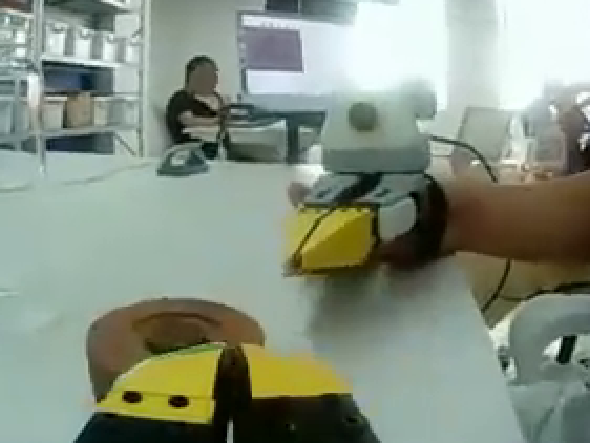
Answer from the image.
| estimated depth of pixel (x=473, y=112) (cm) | 274.6 |
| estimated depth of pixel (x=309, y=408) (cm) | 9.0 |
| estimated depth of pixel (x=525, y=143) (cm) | 299.6 |
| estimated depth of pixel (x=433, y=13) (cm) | 399.6 |
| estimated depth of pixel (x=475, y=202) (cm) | 37.6 |
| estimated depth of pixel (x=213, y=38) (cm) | 448.8 |
